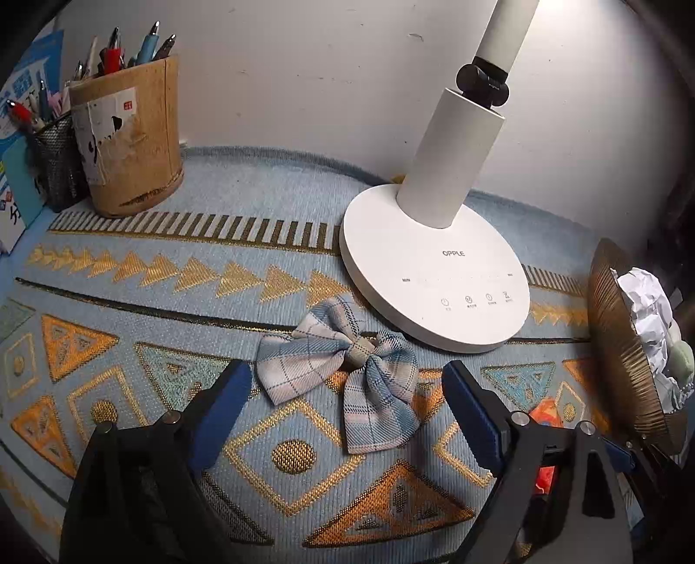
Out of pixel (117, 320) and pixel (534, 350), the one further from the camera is pixel (534, 350).
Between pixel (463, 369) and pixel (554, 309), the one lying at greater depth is pixel (554, 309).
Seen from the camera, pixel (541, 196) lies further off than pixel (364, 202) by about 2.2in.
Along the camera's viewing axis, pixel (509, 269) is 7.3in out.
